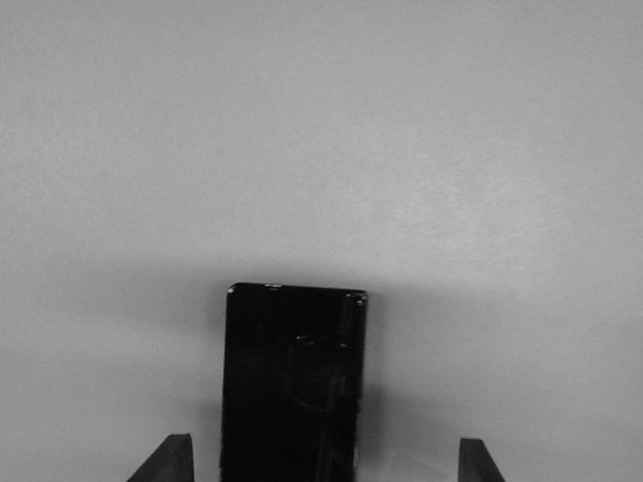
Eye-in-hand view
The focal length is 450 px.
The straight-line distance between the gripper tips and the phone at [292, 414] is 6 cm.
